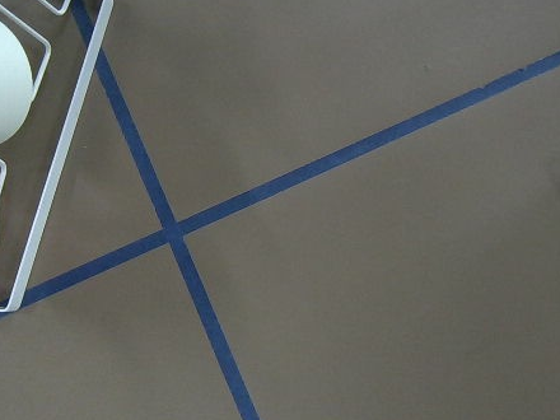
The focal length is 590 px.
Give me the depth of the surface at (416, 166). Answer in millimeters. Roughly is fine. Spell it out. three hundred ninety-seven millimetres
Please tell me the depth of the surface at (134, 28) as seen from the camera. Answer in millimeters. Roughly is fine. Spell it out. four hundred twenty-three millimetres
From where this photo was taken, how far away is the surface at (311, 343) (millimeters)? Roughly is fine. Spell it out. three hundred eighty-six millimetres
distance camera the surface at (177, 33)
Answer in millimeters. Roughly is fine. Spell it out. four hundred twenty millimetres
